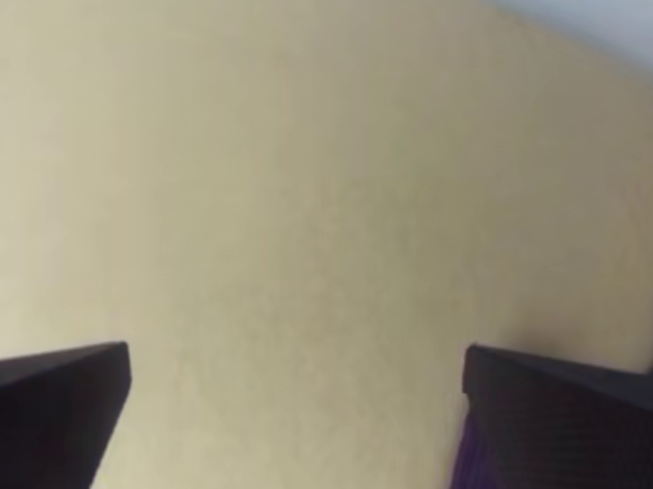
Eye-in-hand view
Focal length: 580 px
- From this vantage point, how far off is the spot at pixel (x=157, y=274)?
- 10.4 inches.
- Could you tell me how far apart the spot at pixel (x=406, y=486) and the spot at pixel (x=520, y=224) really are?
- 7.9 inches.
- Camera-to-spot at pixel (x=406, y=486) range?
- 10.6 inches.
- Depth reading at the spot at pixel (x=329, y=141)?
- 13.5 inches.
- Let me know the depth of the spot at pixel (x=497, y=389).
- 4.0 inches.
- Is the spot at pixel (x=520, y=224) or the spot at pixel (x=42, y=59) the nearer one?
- The spot at pixel (x=42, y=59).
